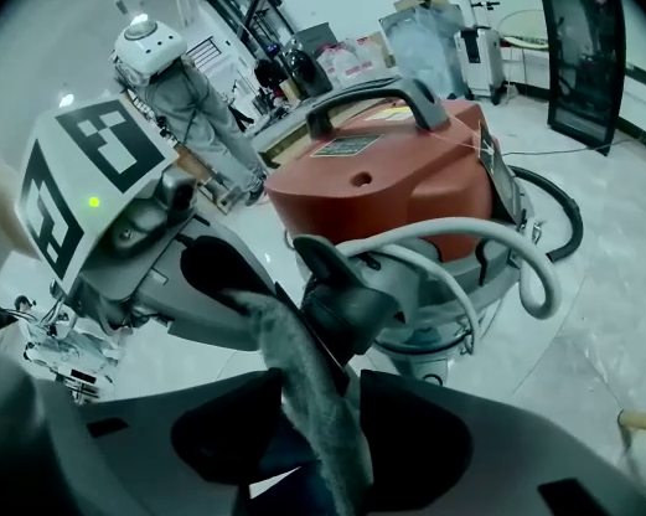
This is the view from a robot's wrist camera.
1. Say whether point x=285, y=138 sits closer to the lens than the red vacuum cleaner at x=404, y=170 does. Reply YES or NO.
NO
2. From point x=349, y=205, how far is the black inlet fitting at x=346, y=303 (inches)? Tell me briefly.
2.3 in
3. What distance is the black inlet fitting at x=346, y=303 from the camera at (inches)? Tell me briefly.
4.4 in or so.
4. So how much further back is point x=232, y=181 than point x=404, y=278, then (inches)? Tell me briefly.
My estimate is 43.9 in.
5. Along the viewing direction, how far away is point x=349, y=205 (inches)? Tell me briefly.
The camera is 4.3 in from point x=349, y=205.
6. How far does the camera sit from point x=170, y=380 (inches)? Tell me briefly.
The depth is 29.6 in.
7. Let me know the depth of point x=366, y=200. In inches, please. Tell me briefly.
The depth is 4.1 in.
